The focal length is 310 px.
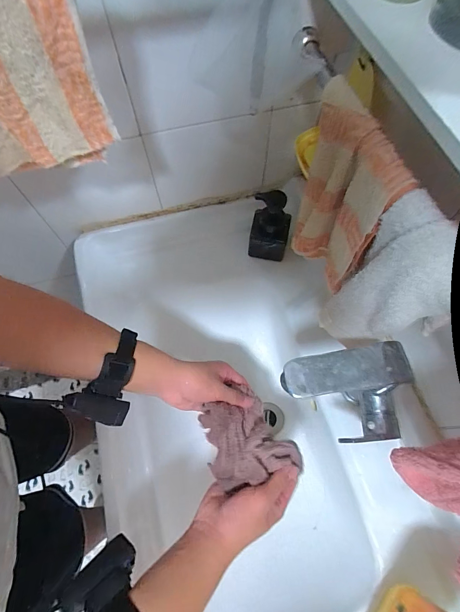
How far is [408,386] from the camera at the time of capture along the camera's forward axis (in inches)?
17.38

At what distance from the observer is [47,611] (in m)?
0.48

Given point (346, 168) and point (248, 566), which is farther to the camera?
point (248, 566)

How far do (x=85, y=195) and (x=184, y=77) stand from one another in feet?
0.83

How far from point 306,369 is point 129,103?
40.2cm

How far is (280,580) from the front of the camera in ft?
1.51

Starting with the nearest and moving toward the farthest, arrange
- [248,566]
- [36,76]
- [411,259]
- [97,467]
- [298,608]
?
[411,259]
[36,76]
[298,608]
[248,566]
[97,467]

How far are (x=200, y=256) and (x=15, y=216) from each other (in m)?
0.31

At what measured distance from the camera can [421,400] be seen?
435 millimetres

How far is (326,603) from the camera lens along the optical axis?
1.375 feet

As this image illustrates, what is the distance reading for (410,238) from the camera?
0.25 m

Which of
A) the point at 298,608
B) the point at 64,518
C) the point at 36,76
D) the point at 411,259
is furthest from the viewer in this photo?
the point at 64,518

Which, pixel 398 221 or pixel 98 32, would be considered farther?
pixel 98 32

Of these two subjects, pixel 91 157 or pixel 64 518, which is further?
pixel 64 518

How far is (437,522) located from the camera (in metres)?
0.42

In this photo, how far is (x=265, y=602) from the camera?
1.439 feet

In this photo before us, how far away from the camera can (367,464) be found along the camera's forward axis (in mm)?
453

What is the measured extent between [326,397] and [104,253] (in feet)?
1.52

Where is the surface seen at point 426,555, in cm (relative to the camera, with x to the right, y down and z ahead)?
(25.4, 32.4, 40.6)

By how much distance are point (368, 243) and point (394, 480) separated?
1.132ft

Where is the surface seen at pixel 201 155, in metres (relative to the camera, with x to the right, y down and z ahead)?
(-0.047, -0.250, 0.518)

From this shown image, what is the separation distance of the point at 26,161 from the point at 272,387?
531 mm

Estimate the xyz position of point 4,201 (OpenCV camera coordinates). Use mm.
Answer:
(-350, -162, 487)
